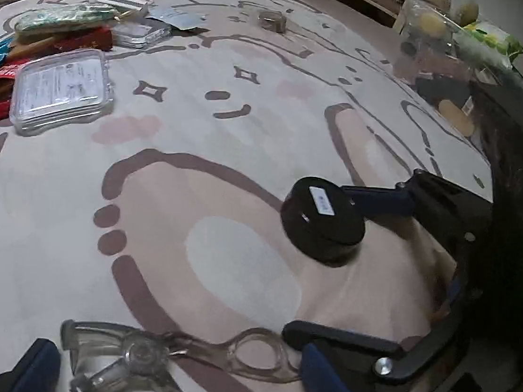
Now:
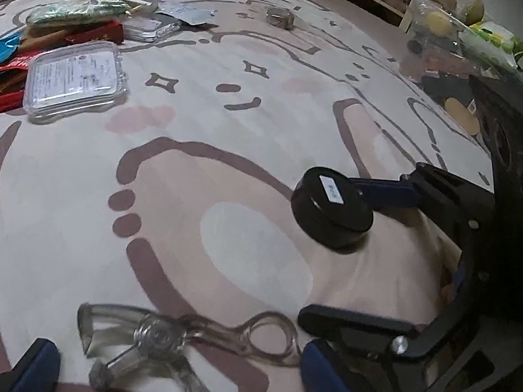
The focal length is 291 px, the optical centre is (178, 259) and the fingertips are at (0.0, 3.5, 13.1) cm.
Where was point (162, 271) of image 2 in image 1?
[147, 288]
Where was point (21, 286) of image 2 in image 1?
[7, 304]
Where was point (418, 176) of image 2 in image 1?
[414, 184]
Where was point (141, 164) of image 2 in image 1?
[126, 177]
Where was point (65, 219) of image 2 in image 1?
[51, 236]
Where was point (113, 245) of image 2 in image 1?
[98, 262]
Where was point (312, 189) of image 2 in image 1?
[302, 200]
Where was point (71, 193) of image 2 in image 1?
[57, 209]
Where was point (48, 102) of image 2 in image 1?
[35, 113]
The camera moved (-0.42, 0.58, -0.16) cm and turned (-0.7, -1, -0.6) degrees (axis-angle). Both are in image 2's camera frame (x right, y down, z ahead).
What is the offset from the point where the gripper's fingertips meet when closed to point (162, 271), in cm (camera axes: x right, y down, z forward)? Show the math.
Same point in image 1: (147, 288)
Lens distortion: small
With the camera's turn undone = (147, 288) rotated by (0.7, 1, 0.6) degrees = (152, 284)
Disparity in y = 284 − 271 = 13 px
Pixels from centre = 284 − 259 = 25 px
Depth = (focal length × move down − pixels from centre × move ahead) / disparity = (291 × 0.58 − 25 × (-0.16)) / 13 = (168.78 − (-4)) / 13 = 172.78 / 13 = 13.3 cm
Right of the camera = (x − centre x) × depth / focal length = (162 − 178) × 13.3 / 291 = -0.7 cm
Down from the camera = (y − centre y) × depth / focal length = (271 − 259) × 13.3 / 291 = 0.5 cm
Offset = (right, down, depth) − fingertips = (-0.7, 0.5, 13.3) − (0.0, 3.5, 13.1) = (-0.7, -3.0, 0.2) cm
Between the fingers? no
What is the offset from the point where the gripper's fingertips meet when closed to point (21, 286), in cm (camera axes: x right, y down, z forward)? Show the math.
Same point in image 1: (7, 304)
Lens distortion: too large to triangulate
Estimated depth ≈ 11.6 cm
Right of the camera ≈ -7.0 cm
Down from the camera ≈ 1.2 cm
Offset = (right, down, depth) − fingertips = (-7.0, 1.2, 11.6) − (0.0, 3.5, 13.1) = (-7.0, -2.3, -1.5) cm
Between the fingers? no
